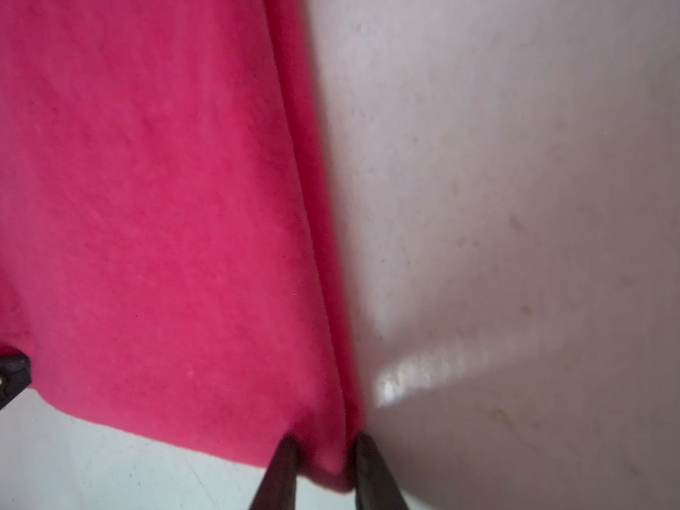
Determine the distance from the surface at (310, 279) to the surface at (84, 221).
Options: 26.4 cm | 47.5 cm | 8.2 cm | 14.7 cm
Answer: 8.2 cm
Checking: how far is the surface at (118, 49) from the surface at (535, 342)?
Options: 2.5 cm | 6.8 cm | 4.1 cm | 11.4 cm
Answer: 11.4 cm
Could you estimate how far the surface at (631, 119) is from the camera?
Options: 1.5 cm | 2.4 cm | 3.6 cm | 5.5 cm
Answer: 5.5 cm
